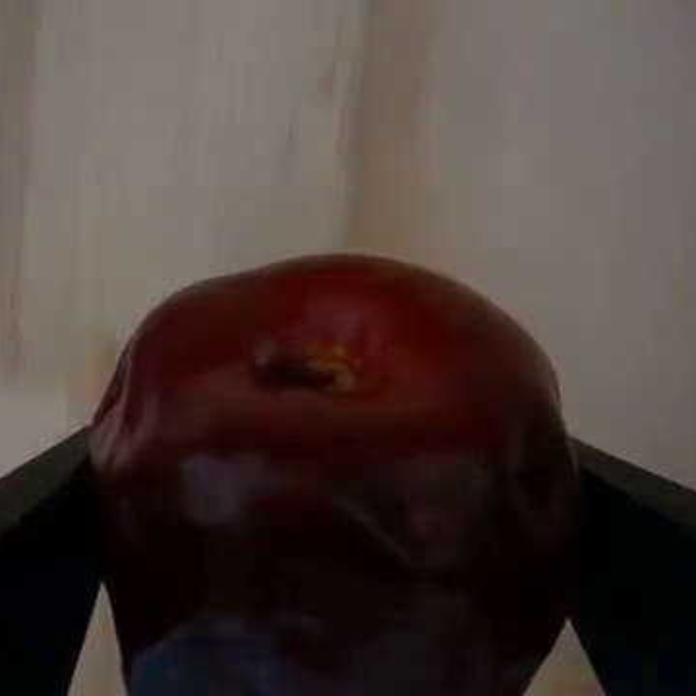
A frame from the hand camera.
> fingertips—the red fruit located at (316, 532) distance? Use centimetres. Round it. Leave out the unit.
3
